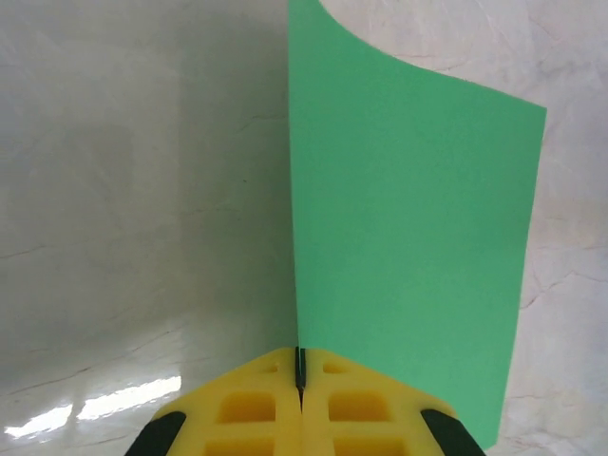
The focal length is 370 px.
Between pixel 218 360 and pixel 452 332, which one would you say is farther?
pixel 452 332

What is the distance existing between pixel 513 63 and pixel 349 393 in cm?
17.5

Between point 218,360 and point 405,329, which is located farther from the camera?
point 405,329

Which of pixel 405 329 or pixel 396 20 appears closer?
pixel 396 20

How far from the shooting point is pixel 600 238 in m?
0.246

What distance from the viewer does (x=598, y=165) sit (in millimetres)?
230

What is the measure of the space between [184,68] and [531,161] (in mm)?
177

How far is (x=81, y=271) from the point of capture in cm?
9.5

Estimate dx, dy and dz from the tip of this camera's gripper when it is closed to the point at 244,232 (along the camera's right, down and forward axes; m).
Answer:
(-0.018, -0.034, 0.024)

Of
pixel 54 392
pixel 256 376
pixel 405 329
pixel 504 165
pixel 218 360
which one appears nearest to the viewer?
pixel 256 376

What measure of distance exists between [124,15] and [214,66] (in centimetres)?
2.4

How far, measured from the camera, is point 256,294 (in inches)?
4.78

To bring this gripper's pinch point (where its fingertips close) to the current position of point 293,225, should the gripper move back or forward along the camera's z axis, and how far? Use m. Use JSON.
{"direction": "forward", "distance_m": 0.032}

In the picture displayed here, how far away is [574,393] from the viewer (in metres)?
0.260

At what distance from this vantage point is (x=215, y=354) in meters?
0.117

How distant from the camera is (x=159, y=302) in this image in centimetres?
10.6

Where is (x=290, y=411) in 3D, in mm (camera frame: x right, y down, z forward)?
(-1, 30, 61)

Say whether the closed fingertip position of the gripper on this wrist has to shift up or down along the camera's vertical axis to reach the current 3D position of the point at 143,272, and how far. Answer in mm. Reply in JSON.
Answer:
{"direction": "up", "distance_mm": 23}

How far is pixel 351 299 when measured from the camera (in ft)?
0.462

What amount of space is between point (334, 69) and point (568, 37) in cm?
15.3

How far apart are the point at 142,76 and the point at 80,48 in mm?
15

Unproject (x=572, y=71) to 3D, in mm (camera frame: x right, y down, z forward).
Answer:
(147, -85, 199)

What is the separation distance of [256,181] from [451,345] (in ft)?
0.419

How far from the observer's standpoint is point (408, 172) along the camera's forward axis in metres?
0.148

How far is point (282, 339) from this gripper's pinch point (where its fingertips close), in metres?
0.037

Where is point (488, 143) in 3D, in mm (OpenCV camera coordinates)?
(88, -40, 171)

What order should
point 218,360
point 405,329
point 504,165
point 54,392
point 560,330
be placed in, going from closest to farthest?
1. point 54,392
2. point 218,360
3. point 405,329
4. point 504,165
5. point 560,330
